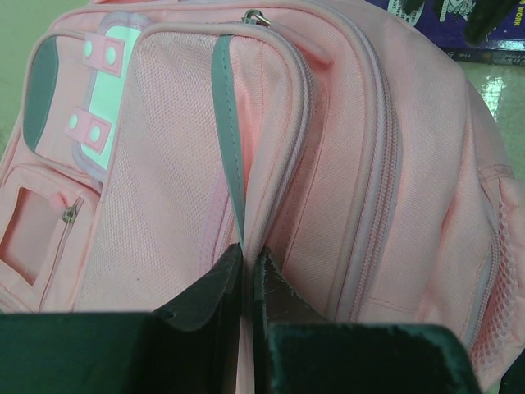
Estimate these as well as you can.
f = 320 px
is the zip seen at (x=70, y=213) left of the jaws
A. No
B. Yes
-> B
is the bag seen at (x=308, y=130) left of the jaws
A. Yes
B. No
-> B
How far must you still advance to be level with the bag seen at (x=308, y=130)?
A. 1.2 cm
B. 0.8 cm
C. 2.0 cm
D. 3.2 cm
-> D
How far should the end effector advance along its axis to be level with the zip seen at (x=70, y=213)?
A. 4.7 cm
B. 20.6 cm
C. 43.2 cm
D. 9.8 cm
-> D
